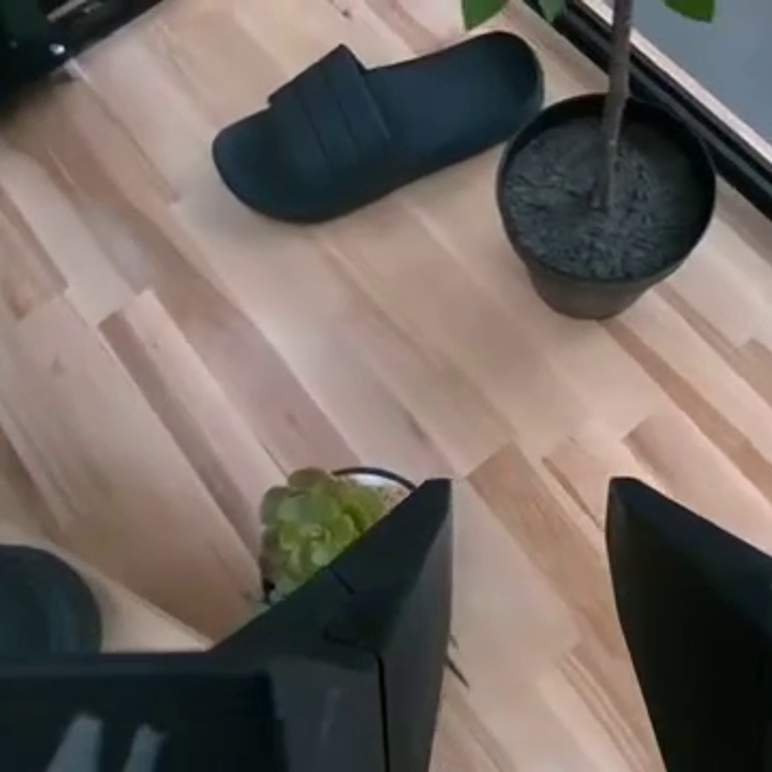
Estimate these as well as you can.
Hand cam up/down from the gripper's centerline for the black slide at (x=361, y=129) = up
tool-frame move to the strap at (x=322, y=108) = left by 114 millimeters, up by 68 millimeters and forward by 421 millimeters
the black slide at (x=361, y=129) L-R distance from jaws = left by 88 millimeters
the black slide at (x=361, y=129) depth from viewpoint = 483 millimeters
